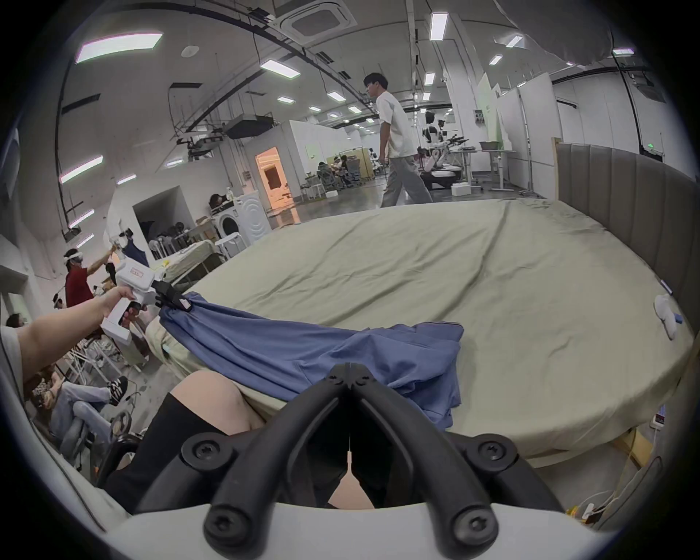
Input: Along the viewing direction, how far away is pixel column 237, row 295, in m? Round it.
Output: ~0.64 meters
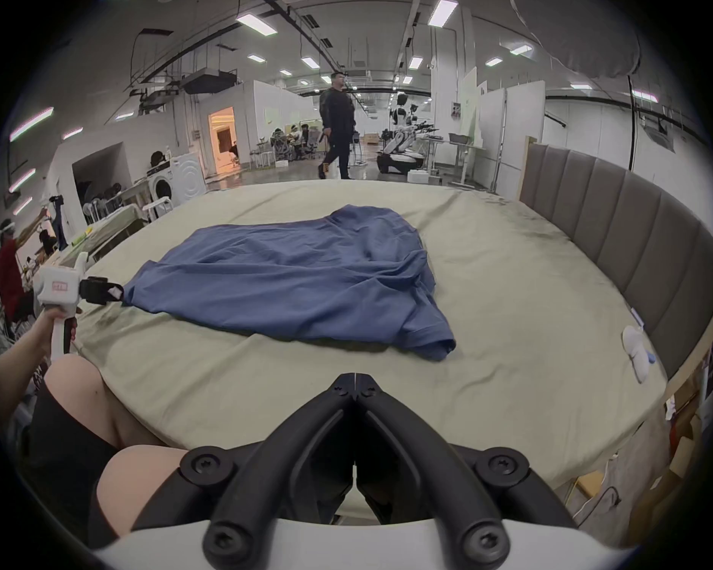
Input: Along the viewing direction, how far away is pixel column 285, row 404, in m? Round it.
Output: ~0.19 meters
